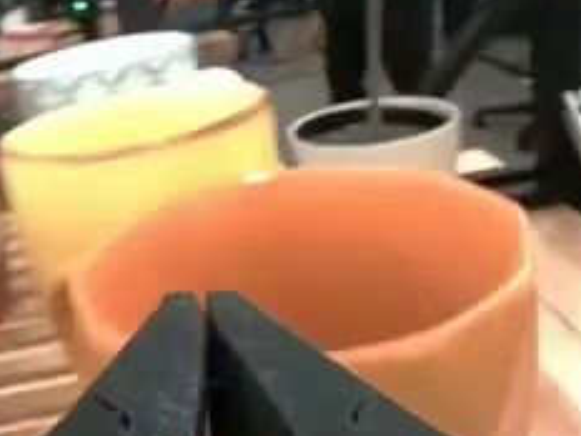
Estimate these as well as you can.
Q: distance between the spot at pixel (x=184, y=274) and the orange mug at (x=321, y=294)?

0.032m.

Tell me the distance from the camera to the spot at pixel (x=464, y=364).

0.134m.

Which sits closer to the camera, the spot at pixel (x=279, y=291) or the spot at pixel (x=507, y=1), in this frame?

The spot at pixel (x=279, y=291).

